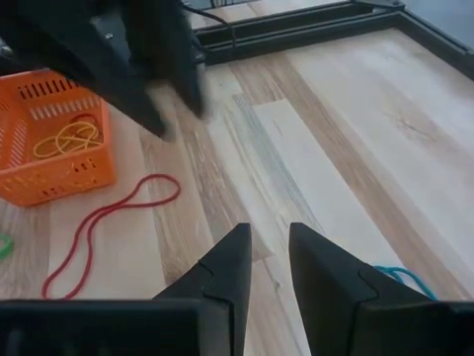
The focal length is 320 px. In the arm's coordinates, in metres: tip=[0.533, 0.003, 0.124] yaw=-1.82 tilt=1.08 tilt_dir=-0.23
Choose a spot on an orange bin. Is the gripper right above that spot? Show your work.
Orange bin: pixel (36, 102)
Spot straight below the gripper: (263, 345)
Offset right in the picture ≈ -0.242 m
Offset up in the picture ≈ 0.239 m
Picture right, in the arm's axes = (cos(yaw), sin(yaw)) = (cos(-1.82), sin(-1.82)) = (-0.247, -0.969)
Picture up, in the arm's axes = (-sin(yaw), cos(yaw)) = (0.969, -0.247)
Move = offset right × picture right + offset up × picture up = -0.242 × (-0.247, -0.969) + 0.239 × (0.969, -0.247) = (0.291, 0.175) m
Target = tip + move = (0.533, 0.003) + (0.291, 0.175) = (0.824, 0.178) m
Length of the move = √(0.291² + 0.175²) = 0.340 m
Lined up (within 0.02 m)? 0.340 ≥ 0.02, so no
